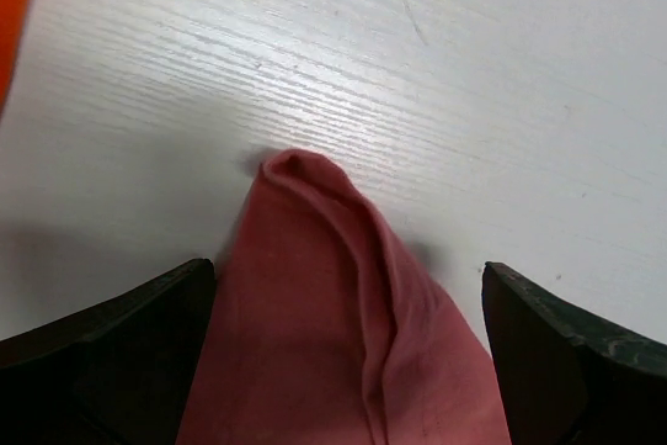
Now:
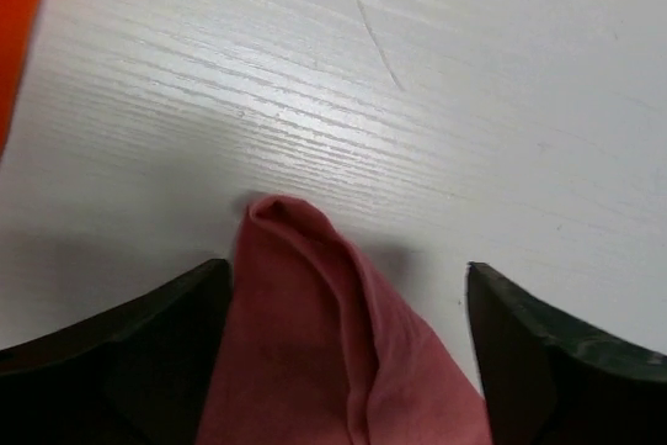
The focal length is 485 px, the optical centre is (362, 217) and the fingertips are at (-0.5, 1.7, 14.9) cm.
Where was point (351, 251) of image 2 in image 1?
[370, 210]
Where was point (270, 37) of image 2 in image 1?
out of view
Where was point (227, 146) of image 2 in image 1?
[241, 98]
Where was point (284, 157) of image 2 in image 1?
[302, 112]
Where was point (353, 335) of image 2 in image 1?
[372, 300]
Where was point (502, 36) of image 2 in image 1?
out of view
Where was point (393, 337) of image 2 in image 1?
[412, 302]
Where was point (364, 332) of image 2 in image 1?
[383, 296]
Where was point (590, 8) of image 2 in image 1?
out of view
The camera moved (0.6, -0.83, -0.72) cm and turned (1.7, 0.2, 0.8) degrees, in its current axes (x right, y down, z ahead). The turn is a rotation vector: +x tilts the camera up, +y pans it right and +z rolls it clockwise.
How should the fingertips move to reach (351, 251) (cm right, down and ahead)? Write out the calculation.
Match in image 1: (370, 210)
Lens distortion: small
With the camera's turn undone = (370, 210) rotated by (-1.7, -0.2, -0.8) degrees = (368, 224)
Shift in y = 224 - 251 = -27 px
Pixels from centre = 224 - 217 = 7 px
Depth = (focal length * move down - pixels from centre * move ahead) / shift = (485 * (-0.83) - 7 * (-0.72)) / (-27) = (-402.55 - (-5.04)) / (-27) = -397.51 / (-27) = 14.7 cm
Right of the camera = (x - centre x) * depth / focal length = (351 - 362) * 14.7 / 485 = -0.3 cm
Down from the camera = (y - centre y) * depth / focal length = (251 - 217) * 14.7 / 485 = 1.0 cm
Offset = (right, down, depth) - fingertips = (-0.3, 1.0, 14.7) - (-0.5, 1.7, 14.9) = (0.2, -0.7, -0.2) cm
Between the fingers? yes
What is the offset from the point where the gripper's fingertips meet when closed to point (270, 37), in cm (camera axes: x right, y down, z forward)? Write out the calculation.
Match in image 1: out of view, so can't triangulate
Depth by eye: about 15.5 cm
Right of the camera = (x - centre x) * depth / focal length = (270 - 362) * 15.5 / 485 = -2.9 cm
Down from the camera = (y - centre y) * depth / focal length = (37 - 217) * 15.5 / 485 = -5.8 cm
Offset = (right, down, depth) - fingertips = (-2.9, -5.8, 15.5) - (-0.5, 1.7, 14.9) = (-2.4, -7.5, 0.6) cm
Between the fingers? no
